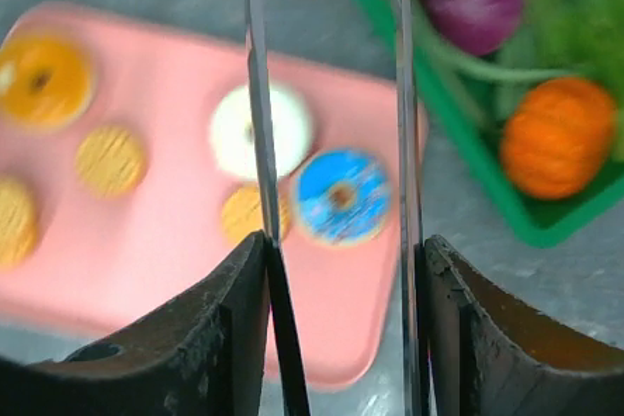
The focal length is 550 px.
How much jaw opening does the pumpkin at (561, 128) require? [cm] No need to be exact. 6 cm or so.
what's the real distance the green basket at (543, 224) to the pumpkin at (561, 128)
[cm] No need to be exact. They're about 6 cm apart.
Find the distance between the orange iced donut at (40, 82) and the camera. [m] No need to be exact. 0.37 m.
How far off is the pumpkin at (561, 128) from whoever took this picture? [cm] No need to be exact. Somewhere near 33 cm.
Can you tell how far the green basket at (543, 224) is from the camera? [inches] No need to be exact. The depth is 14 in.
